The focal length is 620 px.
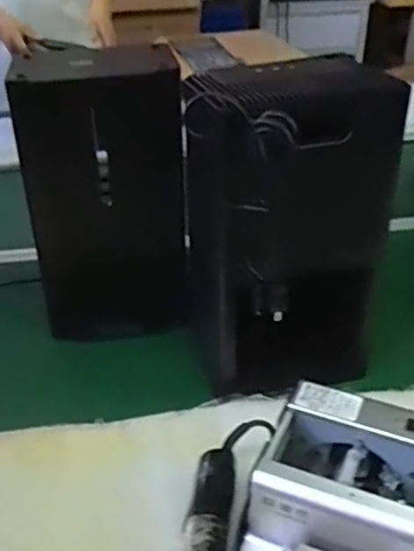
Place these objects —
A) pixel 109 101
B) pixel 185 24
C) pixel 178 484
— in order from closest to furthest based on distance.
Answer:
pixel 178 484 → pixel 109 101 → pixel 185 24

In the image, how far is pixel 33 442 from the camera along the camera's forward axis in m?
0.666

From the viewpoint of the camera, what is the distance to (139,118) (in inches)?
29.14

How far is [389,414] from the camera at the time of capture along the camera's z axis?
499mm

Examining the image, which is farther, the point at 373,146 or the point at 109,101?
the point at 109,101

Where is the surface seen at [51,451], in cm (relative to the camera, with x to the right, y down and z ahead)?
(-16.9, 19.2, 65.6)

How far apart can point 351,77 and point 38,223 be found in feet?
1.395

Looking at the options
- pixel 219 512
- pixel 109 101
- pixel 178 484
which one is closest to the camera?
pixel 219 512

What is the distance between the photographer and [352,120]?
615 millimetres

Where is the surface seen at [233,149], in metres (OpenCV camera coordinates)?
(0.023, -0.116, 0.591)

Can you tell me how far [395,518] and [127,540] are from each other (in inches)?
10.08

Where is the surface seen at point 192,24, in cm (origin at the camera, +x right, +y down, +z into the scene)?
(-6.9, -107.4, 276.8)

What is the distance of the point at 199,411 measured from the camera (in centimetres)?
69.0

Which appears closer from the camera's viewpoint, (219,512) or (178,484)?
(219,512)

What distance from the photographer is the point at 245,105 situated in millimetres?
569

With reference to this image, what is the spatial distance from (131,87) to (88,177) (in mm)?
125

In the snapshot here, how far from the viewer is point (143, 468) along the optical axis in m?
0.625

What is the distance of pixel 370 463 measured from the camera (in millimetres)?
514

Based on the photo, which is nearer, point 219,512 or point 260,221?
point 219,512

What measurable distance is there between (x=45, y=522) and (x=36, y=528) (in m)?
0.011

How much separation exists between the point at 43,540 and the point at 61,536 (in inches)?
0.67

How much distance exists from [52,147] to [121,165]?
0.085 meters

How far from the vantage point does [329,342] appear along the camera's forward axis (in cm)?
72.2
